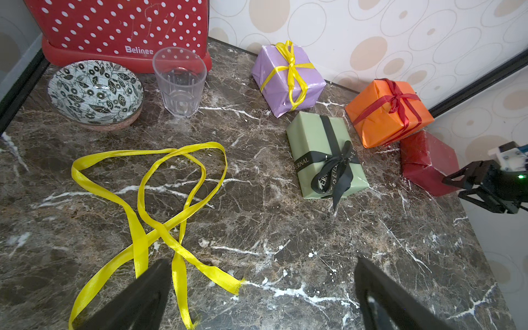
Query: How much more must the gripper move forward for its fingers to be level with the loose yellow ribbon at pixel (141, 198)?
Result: 6.9 inches
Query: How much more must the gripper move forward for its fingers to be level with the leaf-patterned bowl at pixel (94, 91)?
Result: 10.6 inches
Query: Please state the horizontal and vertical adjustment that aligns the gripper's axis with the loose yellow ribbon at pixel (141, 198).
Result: left 7.4 inches, then down 3.4 inches
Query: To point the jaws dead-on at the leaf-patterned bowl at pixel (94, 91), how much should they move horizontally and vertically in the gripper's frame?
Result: left 11.2 inches, then up 2.0 inches
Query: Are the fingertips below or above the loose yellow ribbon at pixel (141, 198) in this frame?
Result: below
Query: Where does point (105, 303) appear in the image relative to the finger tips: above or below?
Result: below
